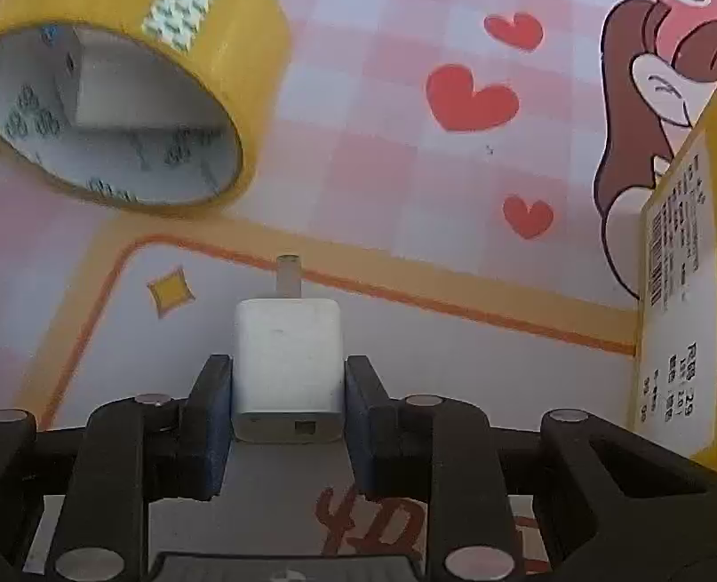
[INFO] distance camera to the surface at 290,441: 7 inches.
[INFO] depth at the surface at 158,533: 6 inches.
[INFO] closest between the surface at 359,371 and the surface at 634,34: The surface at 359,371.
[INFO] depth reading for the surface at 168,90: 7 inches.
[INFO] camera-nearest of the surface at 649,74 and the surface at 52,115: The surface at 52,115.
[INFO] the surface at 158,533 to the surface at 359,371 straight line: 3 inches.
